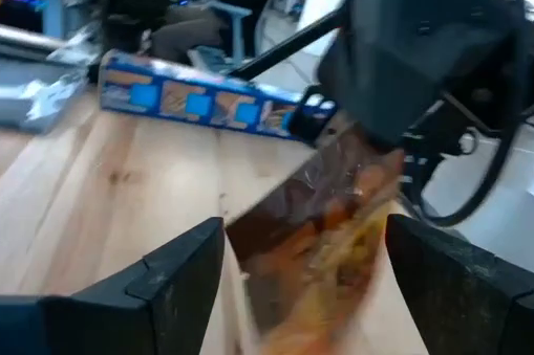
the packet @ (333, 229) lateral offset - Right: 0.4 inches
